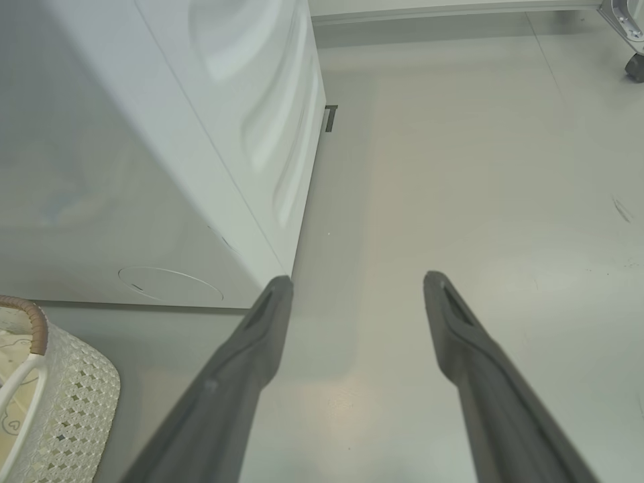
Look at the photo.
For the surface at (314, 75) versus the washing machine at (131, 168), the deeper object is the surface at (314, 75).
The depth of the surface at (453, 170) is 513 millimeters.
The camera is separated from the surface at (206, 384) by 72 millimeters.
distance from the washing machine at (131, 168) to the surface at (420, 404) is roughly 337 millimeters
